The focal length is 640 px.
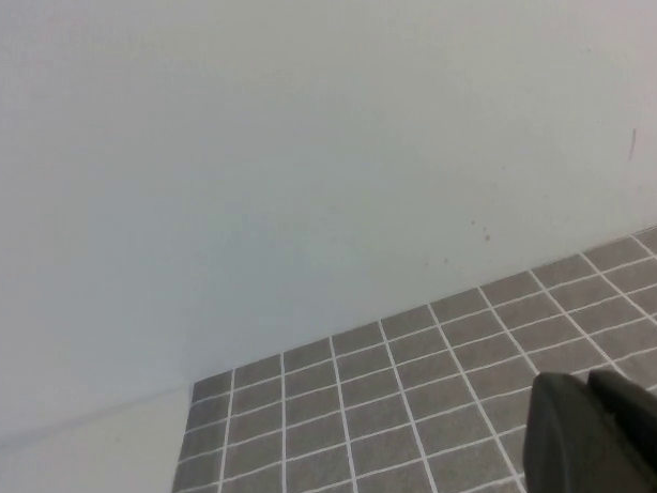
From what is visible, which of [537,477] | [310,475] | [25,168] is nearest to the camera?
[537,477]

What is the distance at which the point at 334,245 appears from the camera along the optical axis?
586 millimetres

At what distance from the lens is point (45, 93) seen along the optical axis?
504 mm

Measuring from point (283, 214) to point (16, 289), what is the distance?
0.799 feet

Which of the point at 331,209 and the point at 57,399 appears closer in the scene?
the point at 331,209

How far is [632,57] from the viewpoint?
549 millimetres

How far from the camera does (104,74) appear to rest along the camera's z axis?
0.502 meters

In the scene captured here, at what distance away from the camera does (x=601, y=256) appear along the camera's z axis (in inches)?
23.41

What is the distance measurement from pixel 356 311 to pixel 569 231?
0.213 meters

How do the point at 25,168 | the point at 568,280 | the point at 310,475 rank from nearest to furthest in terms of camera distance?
the point at 310,475 < the point at 25,168 < the point at 568,280

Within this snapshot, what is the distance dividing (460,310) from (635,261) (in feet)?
0.508

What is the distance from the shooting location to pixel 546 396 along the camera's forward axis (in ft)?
0.336

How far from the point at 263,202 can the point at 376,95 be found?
0.131 m

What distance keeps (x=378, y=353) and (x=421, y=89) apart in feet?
0.749

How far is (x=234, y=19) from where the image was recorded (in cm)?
49.7

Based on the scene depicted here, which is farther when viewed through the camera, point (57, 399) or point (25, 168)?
point (57, 399)

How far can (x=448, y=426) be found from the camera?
0.453 meters

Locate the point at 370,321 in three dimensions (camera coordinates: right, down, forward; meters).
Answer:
(0.041, 0.072, 0.622)

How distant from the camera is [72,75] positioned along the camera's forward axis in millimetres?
500

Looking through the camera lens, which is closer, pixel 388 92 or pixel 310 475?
pixel 310 475

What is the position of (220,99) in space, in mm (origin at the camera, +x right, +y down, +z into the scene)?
(-86, -118, 520)

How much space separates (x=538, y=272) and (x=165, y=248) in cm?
34.2

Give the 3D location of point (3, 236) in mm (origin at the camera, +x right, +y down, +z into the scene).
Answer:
(-274, -8, 548)
